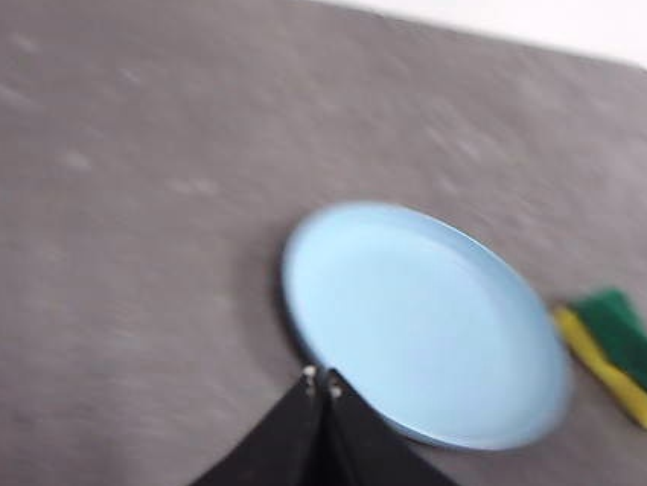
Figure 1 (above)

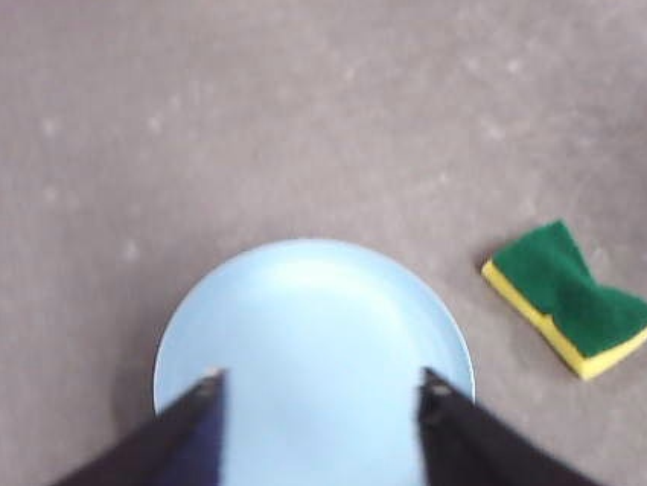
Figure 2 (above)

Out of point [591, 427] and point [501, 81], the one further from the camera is point [501, 81].
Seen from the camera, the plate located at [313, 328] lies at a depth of 477 millimeters.
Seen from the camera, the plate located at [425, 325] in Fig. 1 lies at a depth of 468 millimeters.
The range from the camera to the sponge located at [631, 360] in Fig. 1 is 492 millimeters.
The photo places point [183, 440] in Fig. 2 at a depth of 99 millimeters.
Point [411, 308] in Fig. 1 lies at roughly 475 millimeters from the camera.
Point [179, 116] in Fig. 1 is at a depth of 545 millimeters.
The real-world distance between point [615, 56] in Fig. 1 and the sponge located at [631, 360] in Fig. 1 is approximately 711 millimeters.
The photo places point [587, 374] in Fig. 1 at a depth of 506 millimeters.
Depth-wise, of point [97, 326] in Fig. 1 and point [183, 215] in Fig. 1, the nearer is point [97, 326] in Fig. 1.
